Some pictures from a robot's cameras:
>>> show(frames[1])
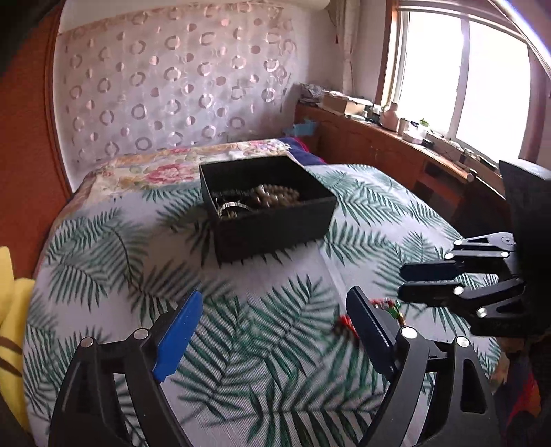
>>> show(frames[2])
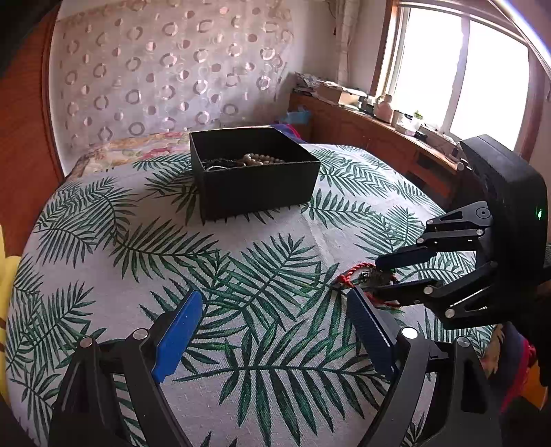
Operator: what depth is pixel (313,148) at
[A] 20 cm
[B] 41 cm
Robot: B
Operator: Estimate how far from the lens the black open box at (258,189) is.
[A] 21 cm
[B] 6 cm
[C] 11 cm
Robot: A
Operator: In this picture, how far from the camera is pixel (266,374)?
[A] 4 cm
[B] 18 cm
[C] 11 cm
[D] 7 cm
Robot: C
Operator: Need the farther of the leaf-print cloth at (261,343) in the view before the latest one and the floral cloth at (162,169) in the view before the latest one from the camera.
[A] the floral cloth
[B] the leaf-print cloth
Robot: A
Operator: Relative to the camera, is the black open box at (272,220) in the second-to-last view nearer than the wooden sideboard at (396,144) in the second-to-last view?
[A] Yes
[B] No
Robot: A
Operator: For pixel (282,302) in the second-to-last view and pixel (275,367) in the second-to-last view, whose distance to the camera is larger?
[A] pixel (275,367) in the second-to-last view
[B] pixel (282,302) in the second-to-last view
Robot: B
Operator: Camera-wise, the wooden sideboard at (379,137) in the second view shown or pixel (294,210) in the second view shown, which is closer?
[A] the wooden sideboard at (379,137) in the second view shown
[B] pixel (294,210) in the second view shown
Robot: B
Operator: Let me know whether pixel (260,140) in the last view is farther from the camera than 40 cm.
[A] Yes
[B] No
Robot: B
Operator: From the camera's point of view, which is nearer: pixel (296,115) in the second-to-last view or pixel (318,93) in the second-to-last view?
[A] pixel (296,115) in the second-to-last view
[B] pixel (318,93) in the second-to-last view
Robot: B
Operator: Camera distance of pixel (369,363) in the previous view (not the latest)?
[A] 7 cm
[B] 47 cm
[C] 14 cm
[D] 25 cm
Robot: C
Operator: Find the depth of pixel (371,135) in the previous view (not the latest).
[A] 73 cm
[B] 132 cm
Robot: B
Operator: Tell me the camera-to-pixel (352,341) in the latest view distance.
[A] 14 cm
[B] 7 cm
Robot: A
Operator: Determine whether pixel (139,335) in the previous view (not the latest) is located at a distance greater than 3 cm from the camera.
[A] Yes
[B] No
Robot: A
